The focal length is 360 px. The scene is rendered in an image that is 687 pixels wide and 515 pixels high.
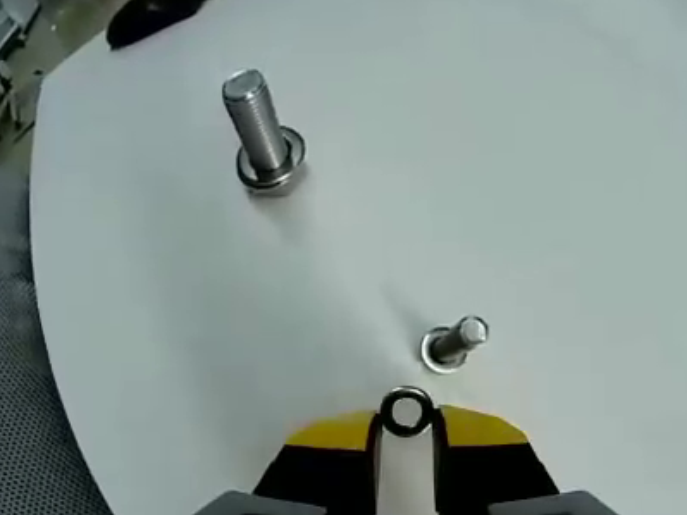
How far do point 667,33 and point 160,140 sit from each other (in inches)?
21.08

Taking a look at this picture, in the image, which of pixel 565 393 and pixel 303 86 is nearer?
pixel 565 393

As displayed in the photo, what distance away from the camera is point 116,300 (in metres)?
0.176

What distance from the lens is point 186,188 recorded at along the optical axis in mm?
196

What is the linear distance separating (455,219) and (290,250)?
0.270 ft

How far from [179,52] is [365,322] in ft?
0.881

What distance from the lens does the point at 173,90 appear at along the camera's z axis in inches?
9.14

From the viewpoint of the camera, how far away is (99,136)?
22.6cm

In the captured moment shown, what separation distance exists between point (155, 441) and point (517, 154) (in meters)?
0.247

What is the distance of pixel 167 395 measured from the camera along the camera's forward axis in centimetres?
15.5

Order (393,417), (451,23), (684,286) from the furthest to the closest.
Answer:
(451,23), (684,286), (393,417)

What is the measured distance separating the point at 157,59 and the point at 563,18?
1.211ft

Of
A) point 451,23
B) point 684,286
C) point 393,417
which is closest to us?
point 393,417

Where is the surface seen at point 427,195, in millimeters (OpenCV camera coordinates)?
(42, -31, 179)

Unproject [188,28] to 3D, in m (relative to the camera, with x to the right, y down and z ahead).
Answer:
(-0.151, -0.207, 0.267)

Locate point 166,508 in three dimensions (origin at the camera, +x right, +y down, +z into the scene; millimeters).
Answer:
(-94, 124, 134)

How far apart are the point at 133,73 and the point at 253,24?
4.53 inches

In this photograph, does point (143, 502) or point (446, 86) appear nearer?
point (143, 502)

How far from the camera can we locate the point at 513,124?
0.192 m

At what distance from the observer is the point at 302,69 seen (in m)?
0.223

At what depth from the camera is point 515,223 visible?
0.556 ft

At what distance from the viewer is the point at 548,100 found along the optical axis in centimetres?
19.8

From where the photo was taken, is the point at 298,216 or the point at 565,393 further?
the point at 298,216
